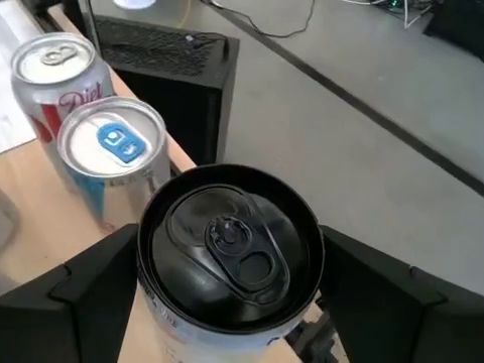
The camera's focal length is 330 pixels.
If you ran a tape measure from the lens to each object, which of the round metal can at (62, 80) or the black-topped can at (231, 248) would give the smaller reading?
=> The black-topped can
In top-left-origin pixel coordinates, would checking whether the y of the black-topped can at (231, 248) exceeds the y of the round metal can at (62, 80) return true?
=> Yes
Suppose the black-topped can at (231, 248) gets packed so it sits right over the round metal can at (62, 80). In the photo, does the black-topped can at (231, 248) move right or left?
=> Left
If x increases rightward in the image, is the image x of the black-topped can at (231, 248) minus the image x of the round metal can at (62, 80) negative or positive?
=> Positive
